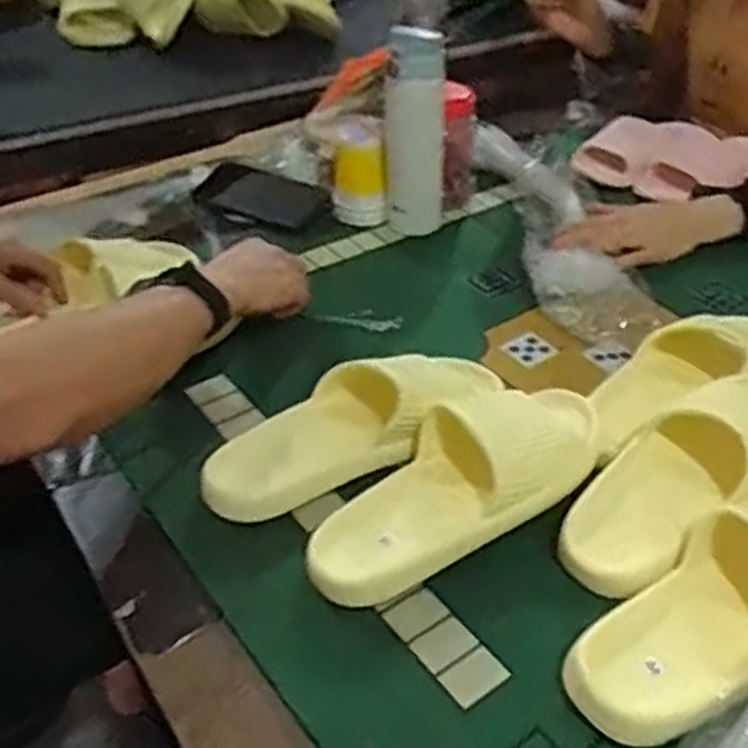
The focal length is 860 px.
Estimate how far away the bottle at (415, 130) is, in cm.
97.3
